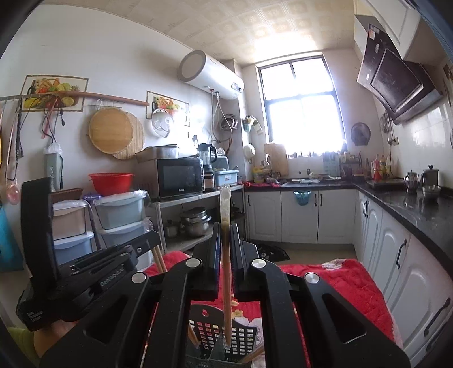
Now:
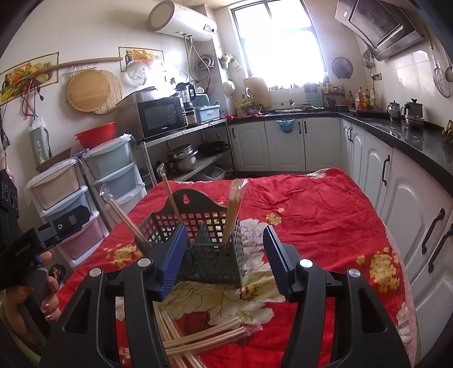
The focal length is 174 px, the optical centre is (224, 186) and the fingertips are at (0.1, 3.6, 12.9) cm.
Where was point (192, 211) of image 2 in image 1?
[210, 322]
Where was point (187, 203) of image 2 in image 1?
[206, 316]
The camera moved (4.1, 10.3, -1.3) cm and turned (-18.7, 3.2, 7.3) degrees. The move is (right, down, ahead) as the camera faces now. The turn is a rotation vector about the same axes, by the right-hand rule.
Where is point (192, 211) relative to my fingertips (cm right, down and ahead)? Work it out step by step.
Same point in image 1: (210, 322)
Lens distortion: too large to triangulate
Estimated depth ≈ 29.8 cm
Right of the camera = (x - centre x) · depth / focal length = (192 - 224) · 29.8 / 174 = -5.5 cm
Down from the camera = (y - centre y) · depth / focal length = (211 - 186) · 29.8 / 174 = 4.3 cm
Offset = (right, down, depth) - fingertips = (-5.5, 4.3, 29.8) - (0.1, 3.6, 12.9) = (-5.6, 0.7, 16.9) cm
Between the fingers? no
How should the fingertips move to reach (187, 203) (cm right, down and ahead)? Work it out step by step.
Same point in image 1: (206, 316)
Lens distortion: too large to triangulate
Estimated depth ≈ 29.7 cm
Right of the camera ≈ -6.5 cm
Down from the camera ≈ 3.0 cm
Offset = (right, down, depth) - fingertips = (-6.5, 3.0, 29.7) - (0.1, 3.6, 12.9) = (-6.6, -0.6, 16.8) cm
Between the fingers? no
